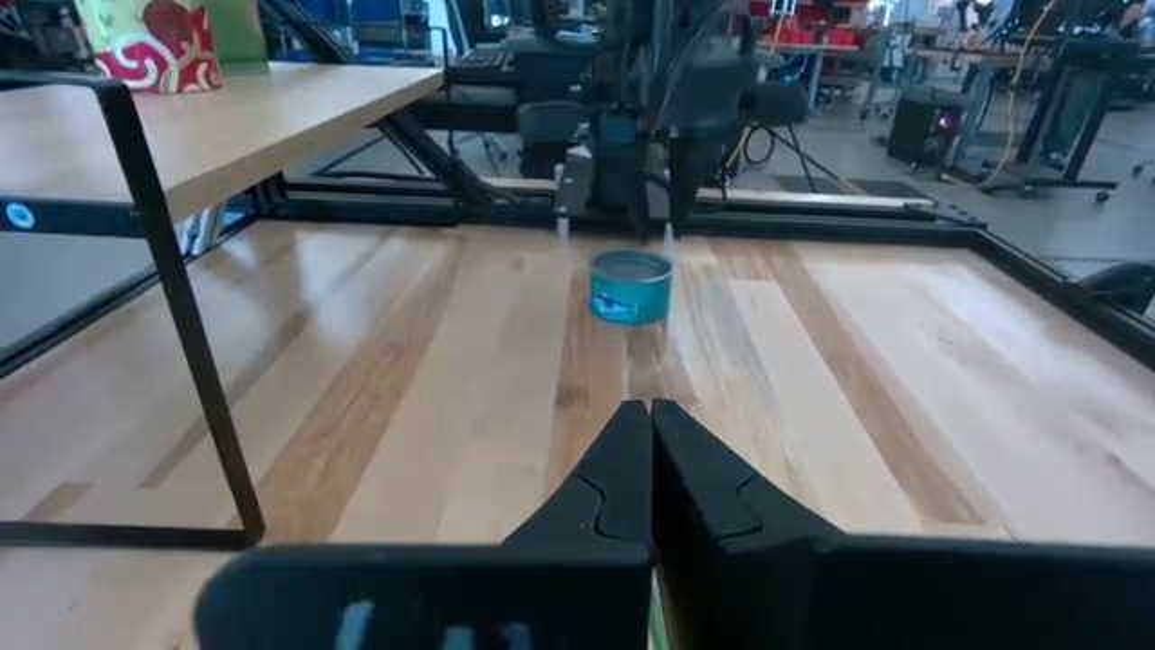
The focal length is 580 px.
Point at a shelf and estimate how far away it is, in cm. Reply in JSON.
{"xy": [271, 112], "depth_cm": 30.6}
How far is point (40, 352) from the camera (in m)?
0.36
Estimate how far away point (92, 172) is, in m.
0.19
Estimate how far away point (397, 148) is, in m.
0.58
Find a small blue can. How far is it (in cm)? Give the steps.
Position in the image: (630, 287)
Edges: (589, 287), (670, 287)
Apparent size = 670 - 589 = 81 px
Real size ≈ 6.1 cm
Depth = focal length · real size / apparent size = 580 · 6.1 / 81 = 43.7 cm
